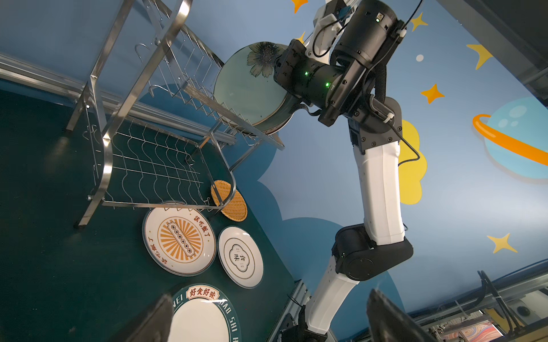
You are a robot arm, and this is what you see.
For this photo, is the spot at x=163, y=270 or the spot at x=491, y=127 closer to the camera?
=> The spot at x=163, y=270
Which object has the greater depth, the spot at x=384, y=207 or the spot at x=423, y=51?
=> The spot at x=423, y=51
Checking: how far is the spot at x=50, y=245 from my camera right now? Round it. Write numbers in words.
=> Thirty centimetres
